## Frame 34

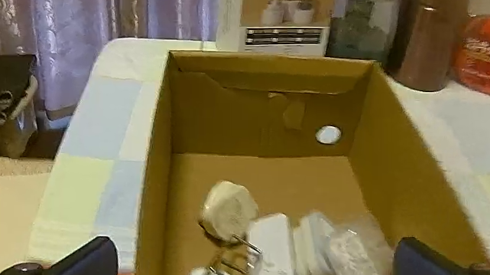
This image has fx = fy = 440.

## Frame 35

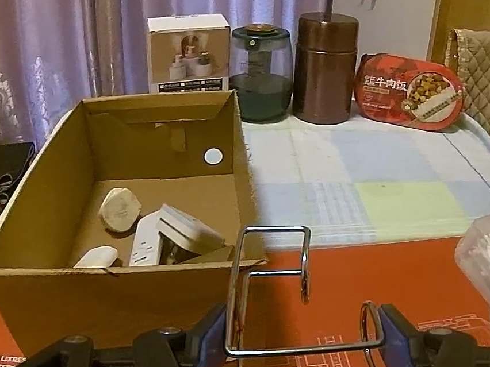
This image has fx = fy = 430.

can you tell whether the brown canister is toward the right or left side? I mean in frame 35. right
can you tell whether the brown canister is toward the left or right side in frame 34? right
